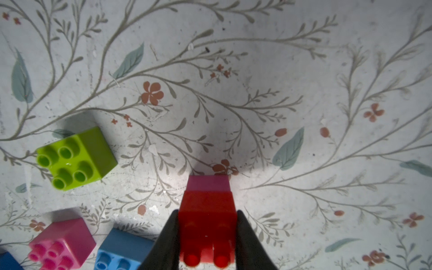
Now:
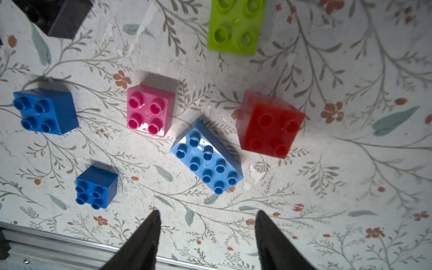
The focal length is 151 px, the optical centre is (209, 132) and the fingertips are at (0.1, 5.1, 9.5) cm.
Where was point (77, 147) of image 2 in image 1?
out of view
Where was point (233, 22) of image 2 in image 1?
[68, 166]
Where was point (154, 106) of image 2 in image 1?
[52, 252]
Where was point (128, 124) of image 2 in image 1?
out of view
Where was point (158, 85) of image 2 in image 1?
[65, 217]
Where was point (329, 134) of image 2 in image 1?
[238, 188]
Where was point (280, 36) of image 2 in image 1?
[130, 139]
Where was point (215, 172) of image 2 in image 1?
out of view
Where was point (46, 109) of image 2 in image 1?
out of view
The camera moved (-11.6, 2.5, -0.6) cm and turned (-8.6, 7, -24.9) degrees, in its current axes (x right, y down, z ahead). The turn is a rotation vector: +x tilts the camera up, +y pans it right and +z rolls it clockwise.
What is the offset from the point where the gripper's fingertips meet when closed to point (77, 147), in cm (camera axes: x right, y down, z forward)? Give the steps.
In image 1: out of view, so can't triangulate
Estimated depth ≈ 16.0 cm
Right of the camera = (x - centre x) · depth / focal length = (77 - 209) · 16.0 / 151 = -14.0 cm
Down from the camera = (y - centre y) · depth / focal length = (147 - 132) · 16.0 / 151 = 1.6 cm
Offset = (right, down, depth) - fingertips = (-14.0, 1.6, 16.0) - (0.1, 5.1, 9.5) = (-14.1, -3.5, 6.5) cm
Between the fingers? no
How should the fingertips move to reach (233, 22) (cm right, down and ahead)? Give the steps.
In image 1: (68, 166)
Lens distortion: small
With the camera's turn undone = (68, 166) rotated by (8.6, -7, 24.9) degrees = (31, 71)
Disparity in x = 31 - 233 = -202 px
Pixels from centre = 31 - 209 = -178 px
Depth = (focal length · move right - pixels from centre · move ahead) / disparity = (151 · (-11.6) - (-178) · (-0.6)) / (-202) = (-1751.6 - 106.8) / (-202) = -1858.4 / (-202) = 9.2 cm
Right of the camera ≈ 1.4 cm
Down from the camera ≈ -6.2 cm
Offset = (right, down, depth) - fingertips = (1.4, -6.2, 9.2) - (0.1, 5.1, 9.5) = (1.3, -11.3, -0.3) cm
Between the fingers? no
